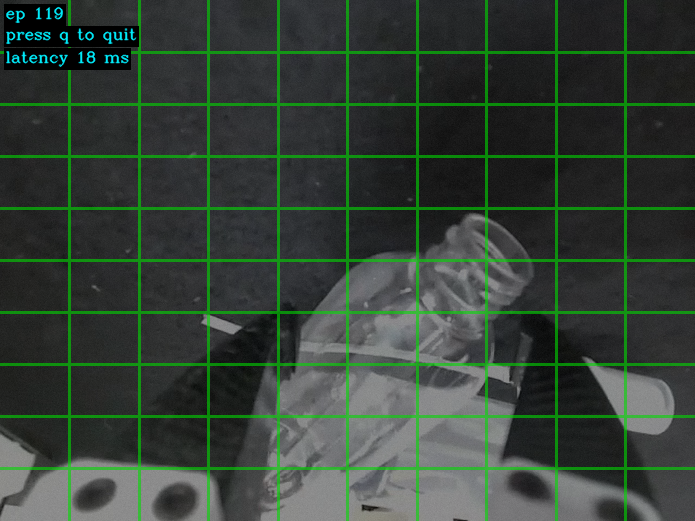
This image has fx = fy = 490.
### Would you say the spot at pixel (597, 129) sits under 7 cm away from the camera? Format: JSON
{"value": false}

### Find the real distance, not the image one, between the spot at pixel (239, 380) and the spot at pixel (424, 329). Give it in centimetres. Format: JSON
{"value_cm": 4}

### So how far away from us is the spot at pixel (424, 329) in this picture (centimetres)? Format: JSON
{"value_cm": 12}

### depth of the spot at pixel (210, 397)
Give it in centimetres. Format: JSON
{"value_cm": 10}

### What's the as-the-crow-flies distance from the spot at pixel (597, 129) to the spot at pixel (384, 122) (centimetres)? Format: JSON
{"value_cm": 4}

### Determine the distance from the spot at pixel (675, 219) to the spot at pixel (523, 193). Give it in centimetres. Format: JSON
{"value_cm": 4}

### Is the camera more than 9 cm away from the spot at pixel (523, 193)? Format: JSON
{"value": true}

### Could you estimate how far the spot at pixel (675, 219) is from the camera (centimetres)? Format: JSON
{"value_cm": 11}

